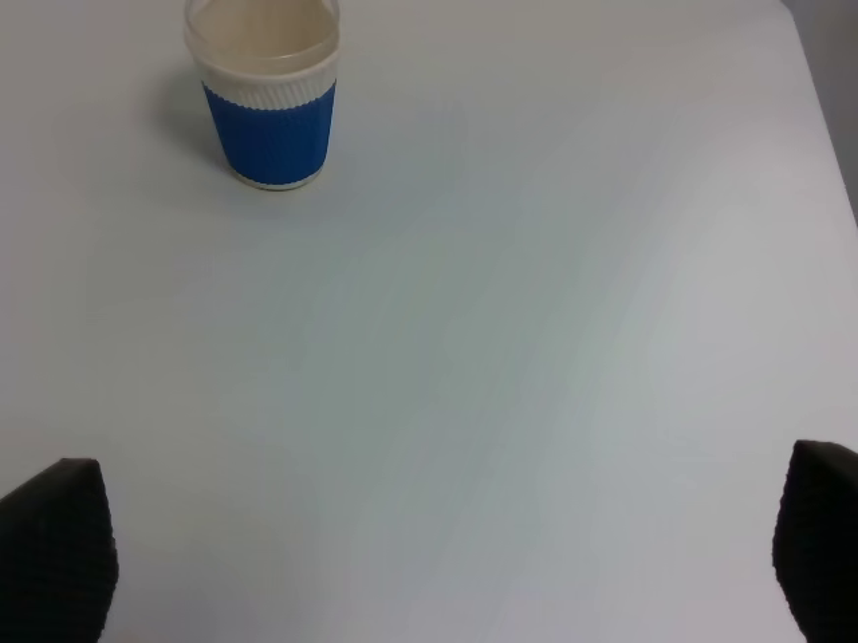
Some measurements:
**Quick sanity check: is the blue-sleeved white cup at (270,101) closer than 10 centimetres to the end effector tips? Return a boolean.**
false

